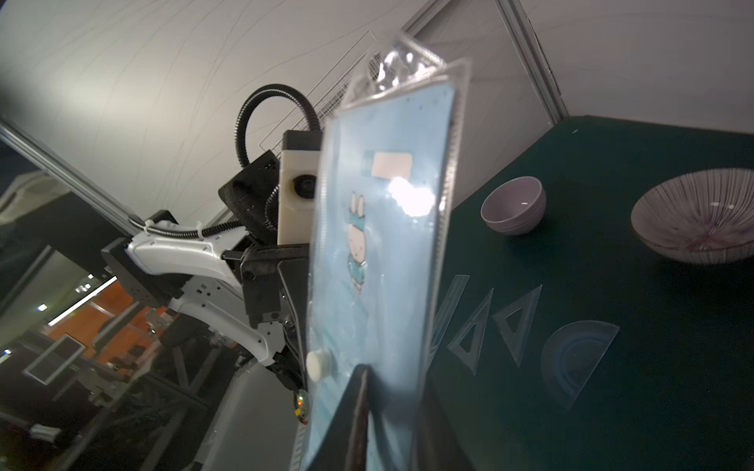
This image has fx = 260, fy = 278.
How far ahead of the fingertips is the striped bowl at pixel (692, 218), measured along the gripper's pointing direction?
Approximately 222mm
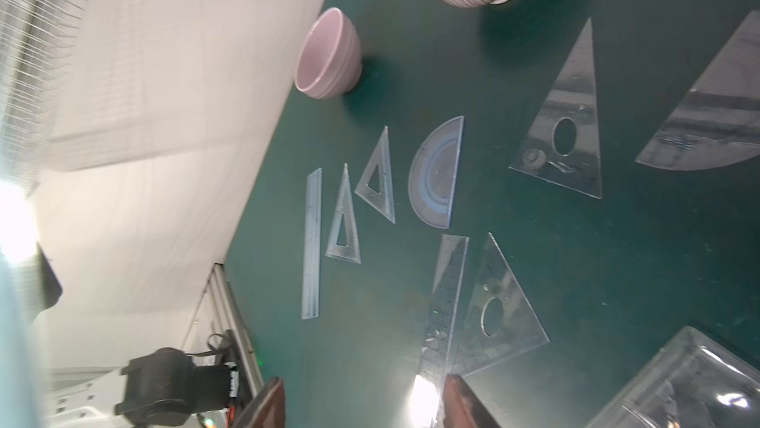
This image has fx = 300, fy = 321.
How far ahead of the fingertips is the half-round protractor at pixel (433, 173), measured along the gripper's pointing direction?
Approximately 232mm
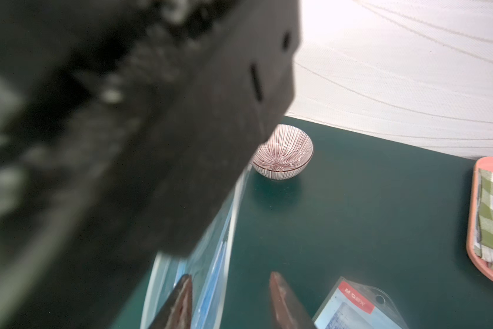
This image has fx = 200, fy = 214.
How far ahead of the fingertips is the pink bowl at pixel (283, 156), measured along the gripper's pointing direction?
Approximately 300mm
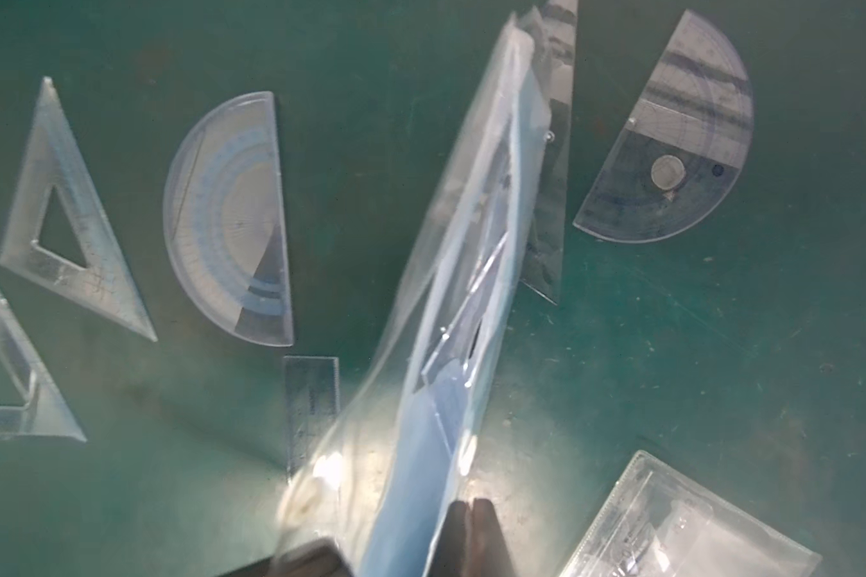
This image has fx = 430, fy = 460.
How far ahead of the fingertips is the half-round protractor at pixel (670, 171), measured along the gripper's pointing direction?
Approximately 114mm
